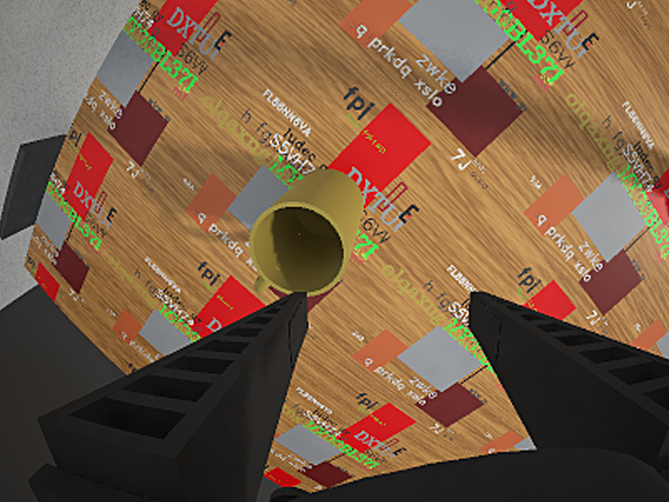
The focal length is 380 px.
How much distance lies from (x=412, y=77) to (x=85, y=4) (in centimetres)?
154.4

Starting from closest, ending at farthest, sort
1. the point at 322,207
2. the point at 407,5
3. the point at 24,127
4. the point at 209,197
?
the point at 322,207
the point at 407,5
the point at 209,197
the point at 24,127

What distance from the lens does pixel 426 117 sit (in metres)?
0.304

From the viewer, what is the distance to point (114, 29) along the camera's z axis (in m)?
1.094

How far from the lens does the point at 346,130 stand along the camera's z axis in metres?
0.320

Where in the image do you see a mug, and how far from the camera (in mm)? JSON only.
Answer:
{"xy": [306, 235], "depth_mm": 346}

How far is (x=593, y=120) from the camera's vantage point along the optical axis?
275 millimetres

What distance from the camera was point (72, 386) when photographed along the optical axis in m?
0.515

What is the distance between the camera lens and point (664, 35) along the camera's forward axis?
0.732 feet

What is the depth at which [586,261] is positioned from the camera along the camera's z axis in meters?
0.326

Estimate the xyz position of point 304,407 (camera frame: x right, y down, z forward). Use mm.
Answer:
(-40, 198, 457)

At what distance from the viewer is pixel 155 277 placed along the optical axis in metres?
0.417

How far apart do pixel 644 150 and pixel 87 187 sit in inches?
23.82

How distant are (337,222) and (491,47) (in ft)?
0.662

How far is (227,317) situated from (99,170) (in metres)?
0.226

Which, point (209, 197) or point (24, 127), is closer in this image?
point (209, 197)

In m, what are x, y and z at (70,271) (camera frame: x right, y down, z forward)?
(-0.366, 0.031, 0.444)
